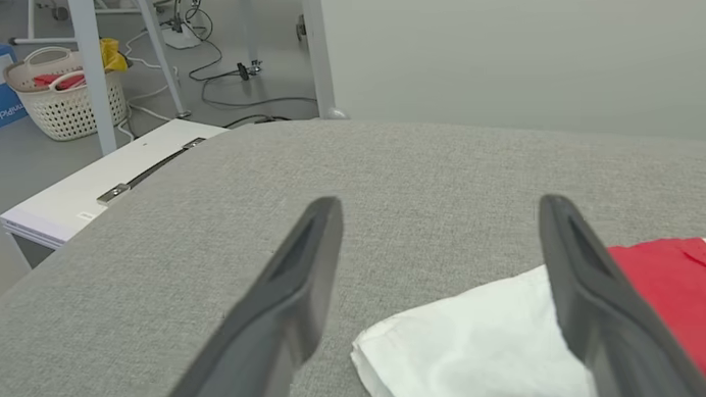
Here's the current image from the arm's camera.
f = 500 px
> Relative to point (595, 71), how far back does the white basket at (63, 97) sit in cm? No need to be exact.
roughly 72 cm
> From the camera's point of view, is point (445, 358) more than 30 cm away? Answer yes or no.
no
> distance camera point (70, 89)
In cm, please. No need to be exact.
roughly 128 cm
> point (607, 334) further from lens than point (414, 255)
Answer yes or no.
no
